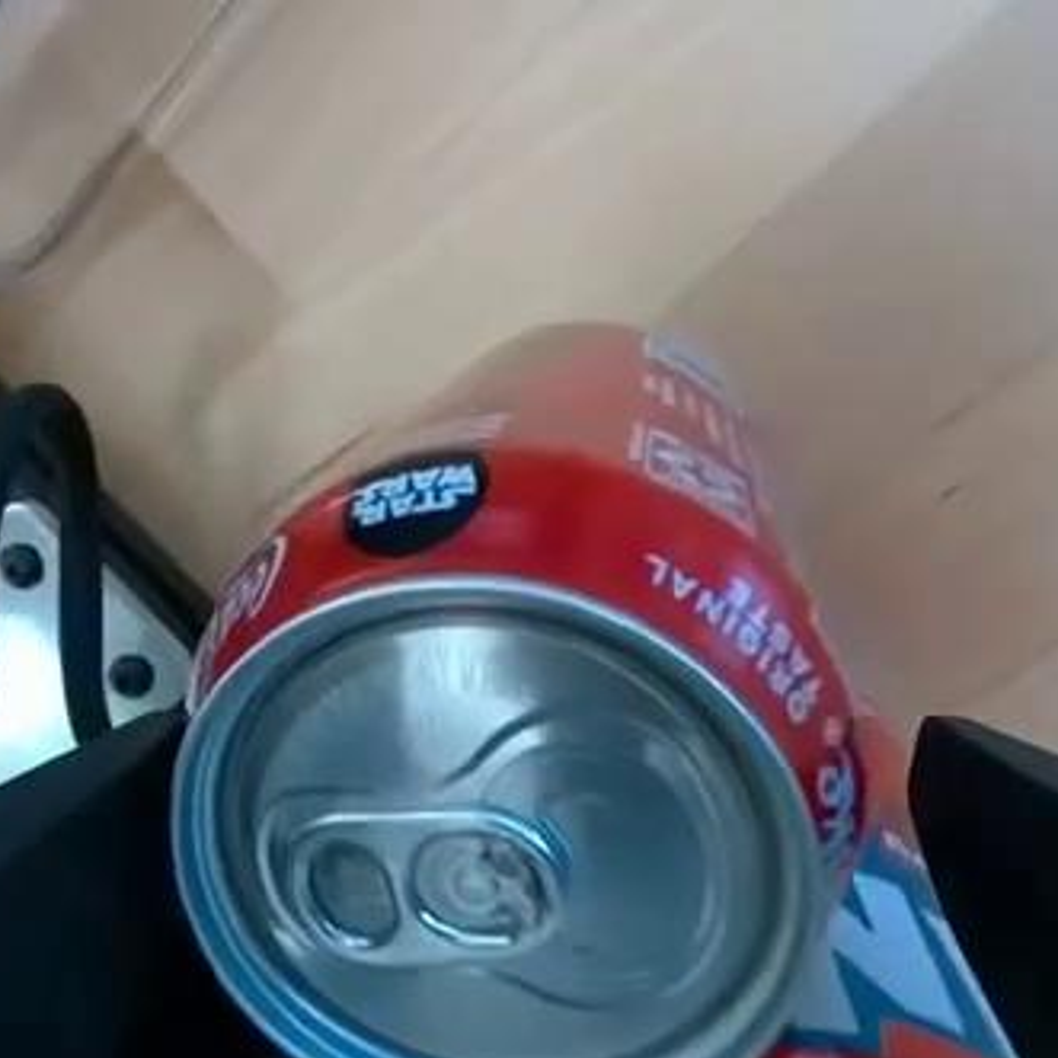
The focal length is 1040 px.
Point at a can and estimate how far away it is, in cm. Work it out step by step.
Position in the image: (522, 797)
Endpoints: (181, 874), (823, 647)
Apparent size = √((823 - 181)² + (874 - 647)²) = 681 px
Actual size ≈ 5.3 cm
Depth = focal length · actual size / apparent size = 1040 · 5.3 / 681 = 8.1 cm
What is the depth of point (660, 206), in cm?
17.5
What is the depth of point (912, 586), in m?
0.19
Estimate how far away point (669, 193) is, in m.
0.17
